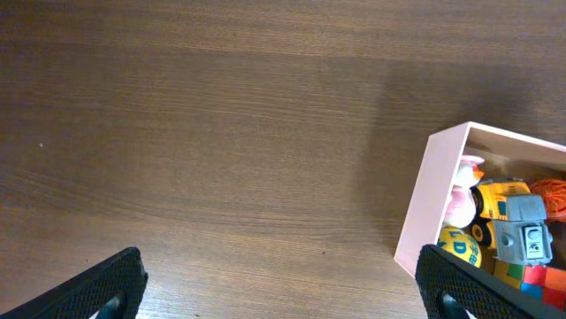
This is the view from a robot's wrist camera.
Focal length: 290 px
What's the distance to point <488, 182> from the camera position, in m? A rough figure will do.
0.38 meters.
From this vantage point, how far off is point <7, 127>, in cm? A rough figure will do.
47 centimeters.
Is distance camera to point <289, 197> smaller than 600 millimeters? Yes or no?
Yes.
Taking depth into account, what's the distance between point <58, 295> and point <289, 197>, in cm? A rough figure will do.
37 centimeters.
